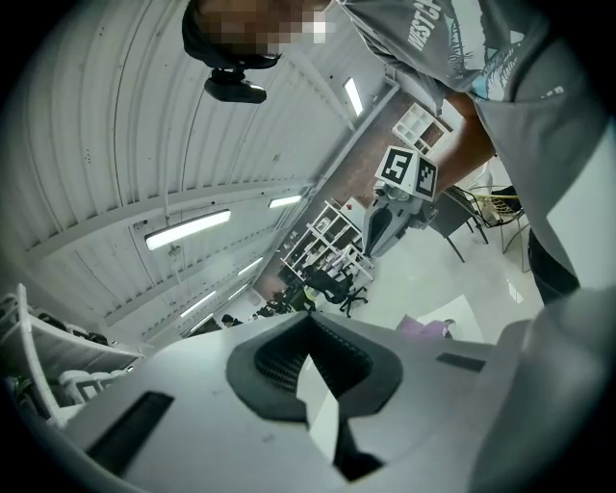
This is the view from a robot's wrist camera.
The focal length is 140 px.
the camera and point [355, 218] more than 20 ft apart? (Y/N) N
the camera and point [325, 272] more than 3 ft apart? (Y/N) Y
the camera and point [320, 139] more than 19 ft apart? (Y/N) N
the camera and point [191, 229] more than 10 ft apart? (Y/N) N
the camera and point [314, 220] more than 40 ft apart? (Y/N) N
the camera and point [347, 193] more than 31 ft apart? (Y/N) N
